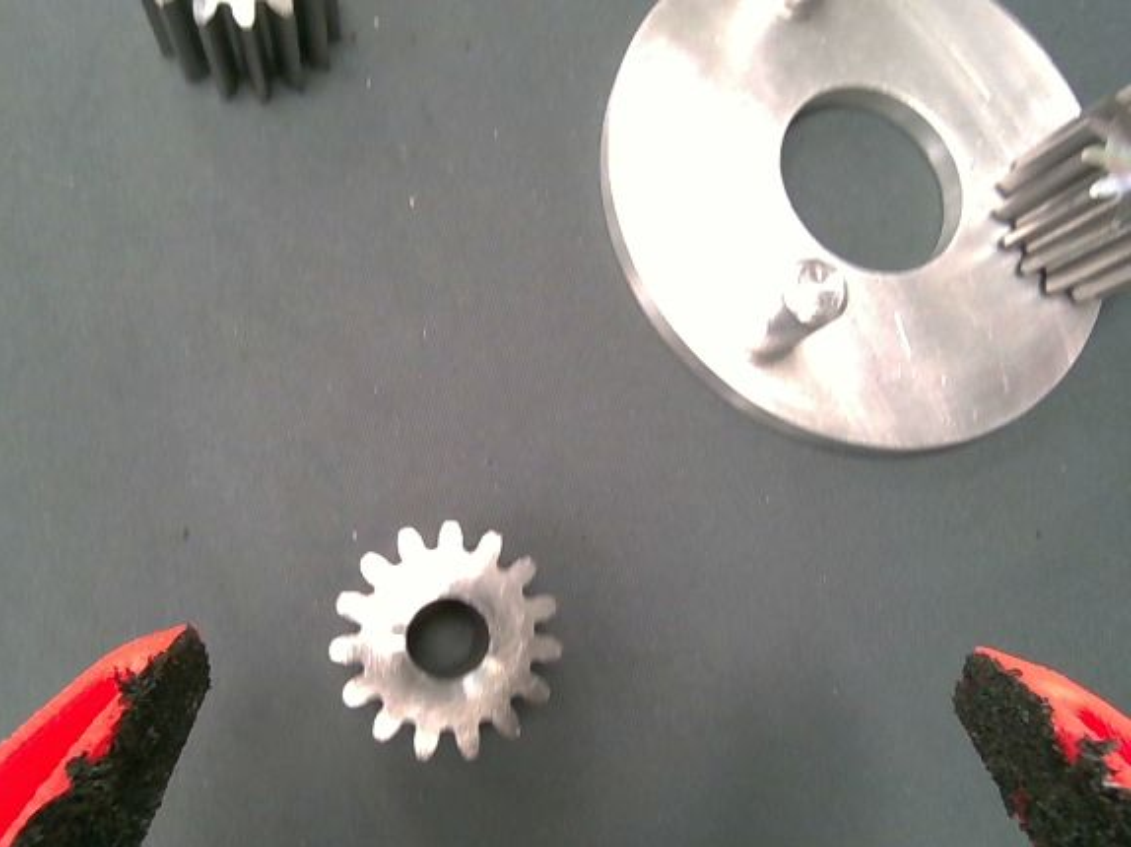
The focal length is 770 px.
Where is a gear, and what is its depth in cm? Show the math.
Location: (471, 700)
Edges: (416, 754), (469, 550)
Span in pixels = √((469 - 416)² + (754 - 550)²) = 211 px
True span ≈ 3.6 cm
Distance from the camera = focal length × true span / span in pixels = 770 × 3.6 / 211 = 13.1 cm
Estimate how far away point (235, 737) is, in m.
0.149
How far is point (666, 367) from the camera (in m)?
0.177
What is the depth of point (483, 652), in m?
0.139
